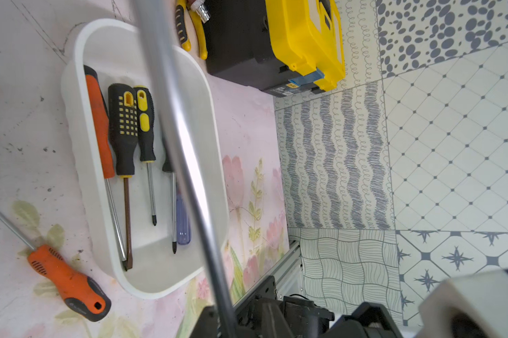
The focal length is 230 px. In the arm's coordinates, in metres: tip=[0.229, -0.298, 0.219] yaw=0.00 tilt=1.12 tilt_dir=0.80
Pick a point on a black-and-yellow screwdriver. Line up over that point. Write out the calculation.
Black-and-yellow screwdriver: pixel (145, 99)
Where the gripper would land: (62, 281)
Error right in the image ~ 0.047 m
Error up in the image ~ 0.184 m
Image right, in the arm's axes = (cos(yaw), sin(yaw)) = (cos(0.00), sin(0.00)) = (1.000, 0.000)
Image up, in the arm's axes = (-sin(yaw), cos(yaw)) = (0.000, 1.000)
Move = error right * image right + error up * image up = 0.047 * (1.000, 0.000) + 0.184 * (0.000, 1.000) = (0.047, 0.184) m
Target = tip + move = (0.229, -0.298) + (0.047, 0.184) = (0.276, -0.114) m
Distance to move = sqrt(0.047**2 + 0.184**2) = 0.190 m
Lined up before the move (within 0.02 m)? 0.190 >= 0.02, so no
